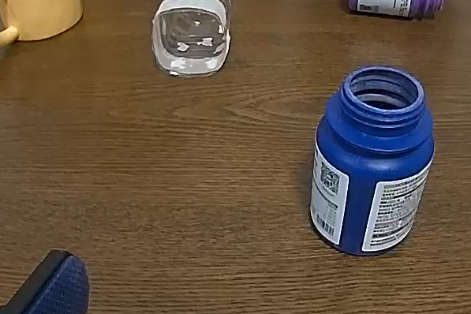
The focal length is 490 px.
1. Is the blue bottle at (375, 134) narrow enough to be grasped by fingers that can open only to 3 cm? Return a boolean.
False
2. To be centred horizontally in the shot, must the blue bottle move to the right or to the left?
Left
